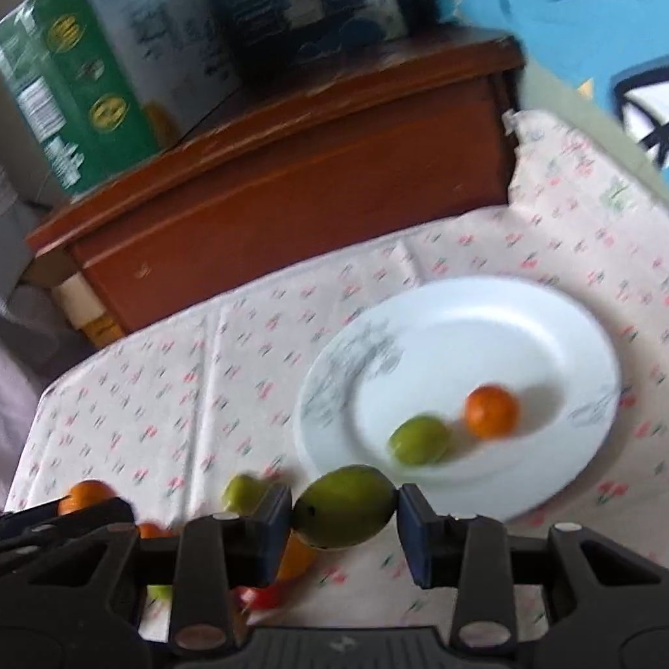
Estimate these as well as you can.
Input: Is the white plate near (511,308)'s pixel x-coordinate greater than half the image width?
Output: yes
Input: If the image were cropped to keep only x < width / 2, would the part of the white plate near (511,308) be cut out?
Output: yes
